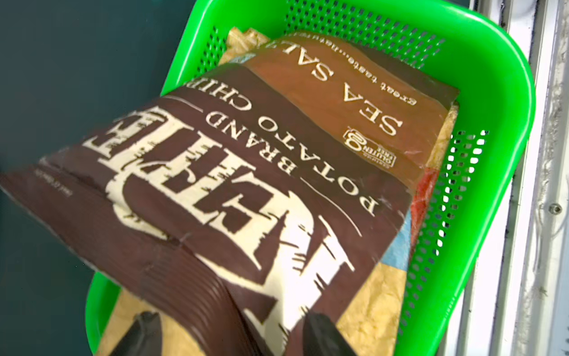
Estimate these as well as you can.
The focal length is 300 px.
Which is farther out, the brown Kettle bag @ (251, 178) or the green basket @ (505, 94)? the green basket
Which is farther out, the point at (235, 206) or the point at (84, 295)? the point at (84, 295)
Which is farther out, the point at (291, 311) or the point at (448, 51)? the point at (448, 51)
Which is farther out, the point at (459, 343) or the point at (410, 131)? the point at (459, 343)
distance camera the point at (553, 168) ~34.0 centimeters
Please estimate how far the green basket @ (505, 94) lies from the brown Kettle bag @ (251, 178). ~20.3 centimeters
Kindly provide the distance between the point at (448, 51) and the point at (291, 311). ~22.8 centimeters
